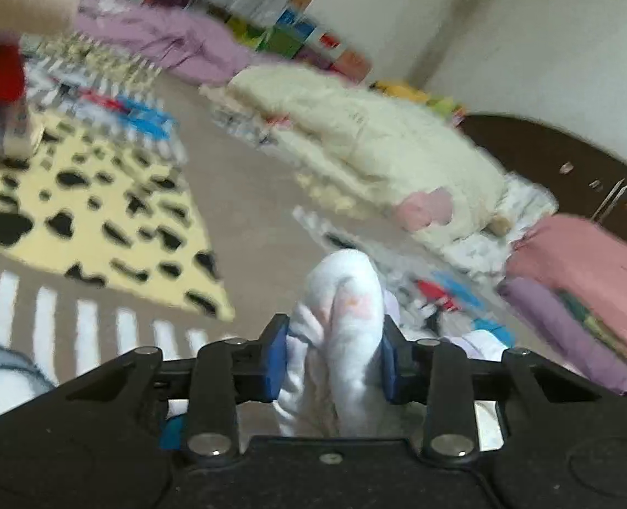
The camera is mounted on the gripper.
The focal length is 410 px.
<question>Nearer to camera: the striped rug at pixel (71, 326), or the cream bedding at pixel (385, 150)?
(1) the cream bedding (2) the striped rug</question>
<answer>(2)</answer>
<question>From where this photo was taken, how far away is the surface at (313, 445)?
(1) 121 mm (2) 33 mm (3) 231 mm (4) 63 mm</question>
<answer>(4)</answer>
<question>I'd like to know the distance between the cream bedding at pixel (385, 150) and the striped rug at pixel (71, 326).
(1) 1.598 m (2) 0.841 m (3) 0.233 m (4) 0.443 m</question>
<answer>(2)</answer>
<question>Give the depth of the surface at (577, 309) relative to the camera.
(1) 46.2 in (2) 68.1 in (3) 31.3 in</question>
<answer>(3)</answer>
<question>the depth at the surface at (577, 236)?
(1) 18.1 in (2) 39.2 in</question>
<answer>(2)</answer>
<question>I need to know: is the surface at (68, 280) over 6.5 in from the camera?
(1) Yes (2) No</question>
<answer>(1)</answer>
